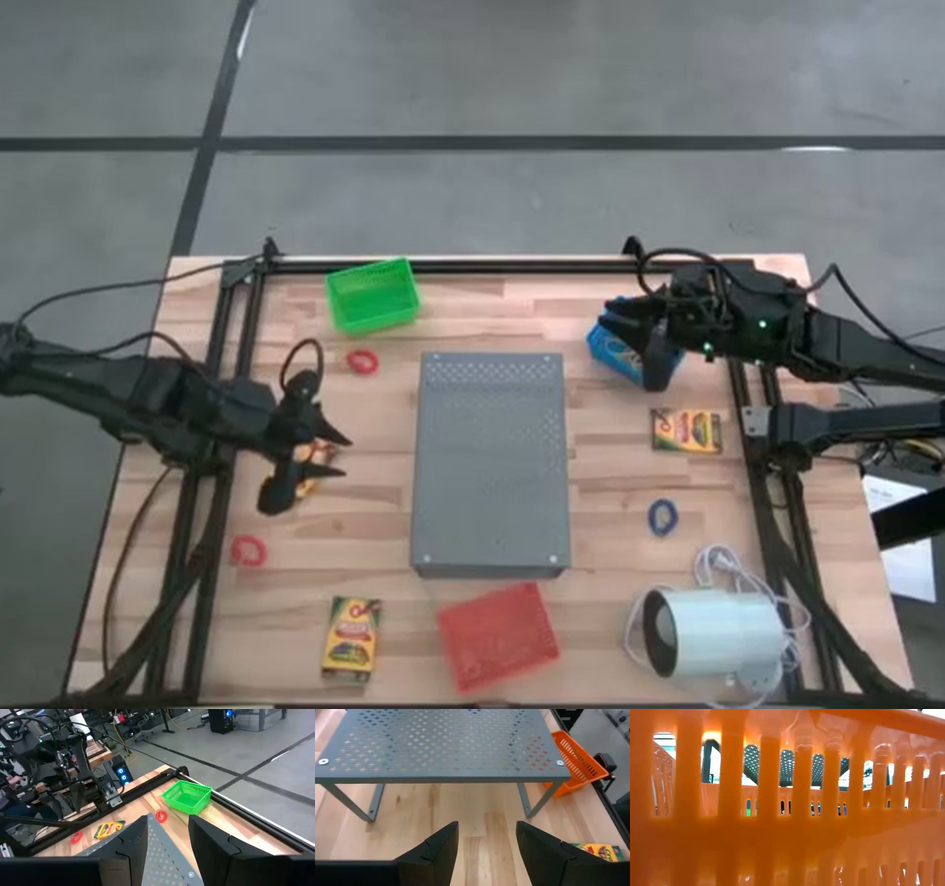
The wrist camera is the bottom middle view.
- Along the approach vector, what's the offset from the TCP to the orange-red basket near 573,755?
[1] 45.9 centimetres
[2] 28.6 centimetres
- [2] 28.6 centimetres
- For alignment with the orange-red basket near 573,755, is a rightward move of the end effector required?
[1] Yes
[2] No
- [1] Yes
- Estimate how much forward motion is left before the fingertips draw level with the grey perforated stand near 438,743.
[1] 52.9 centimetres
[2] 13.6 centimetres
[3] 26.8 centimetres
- [2] 13.6 centimetres
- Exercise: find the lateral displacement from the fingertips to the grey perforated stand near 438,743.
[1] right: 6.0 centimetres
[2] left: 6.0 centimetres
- [2] left: 6.0 centimetres
